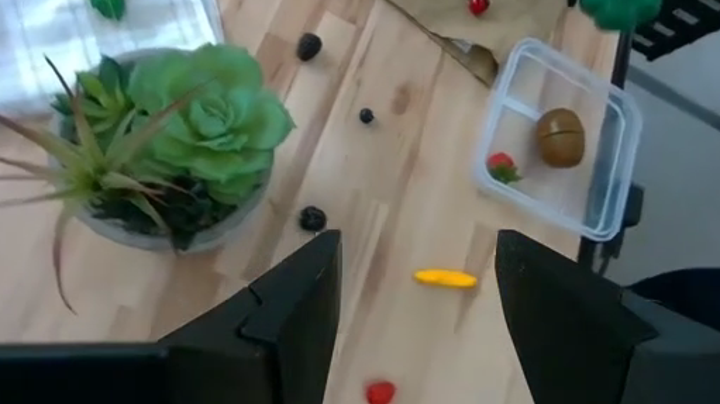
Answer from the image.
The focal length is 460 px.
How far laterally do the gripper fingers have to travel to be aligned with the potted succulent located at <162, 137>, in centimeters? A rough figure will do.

13 cm to the left

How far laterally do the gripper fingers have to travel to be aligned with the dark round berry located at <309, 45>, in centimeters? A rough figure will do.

9 cm to the left

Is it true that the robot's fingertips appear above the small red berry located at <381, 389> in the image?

yes

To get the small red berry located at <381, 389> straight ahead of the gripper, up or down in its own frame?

down

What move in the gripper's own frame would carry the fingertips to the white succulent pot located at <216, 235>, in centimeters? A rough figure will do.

12 cm to the left, 8 cm down, 16 cm forward

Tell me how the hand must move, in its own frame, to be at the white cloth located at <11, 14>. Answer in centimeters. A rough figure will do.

31 cm to the left, 5 cm up, 29 cm forward

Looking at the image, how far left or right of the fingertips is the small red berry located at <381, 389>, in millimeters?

15 mm to the left

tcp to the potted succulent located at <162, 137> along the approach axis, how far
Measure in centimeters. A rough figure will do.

~15 cm

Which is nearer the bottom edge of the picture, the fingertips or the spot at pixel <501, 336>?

the spot at pixel <501, 336>

